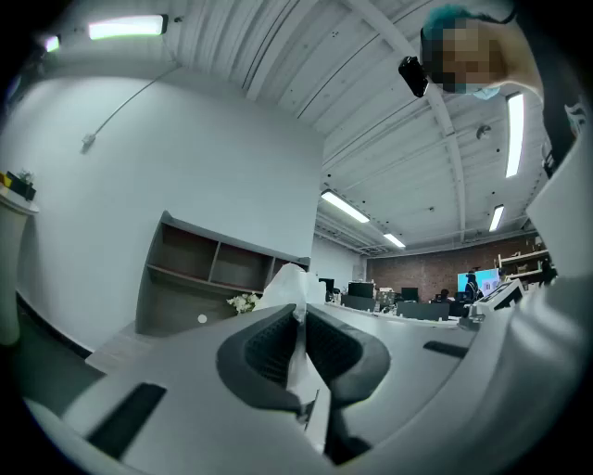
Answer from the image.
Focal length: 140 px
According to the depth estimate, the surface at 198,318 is 0.59 m from the camera.
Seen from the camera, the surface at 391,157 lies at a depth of 1.56 m.
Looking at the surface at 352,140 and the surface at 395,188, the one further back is the surface at 395,188.
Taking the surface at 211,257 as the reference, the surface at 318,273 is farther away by 3.65 m.
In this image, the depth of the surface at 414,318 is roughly 1.51 m.
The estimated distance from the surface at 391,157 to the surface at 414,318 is 2.33 m.
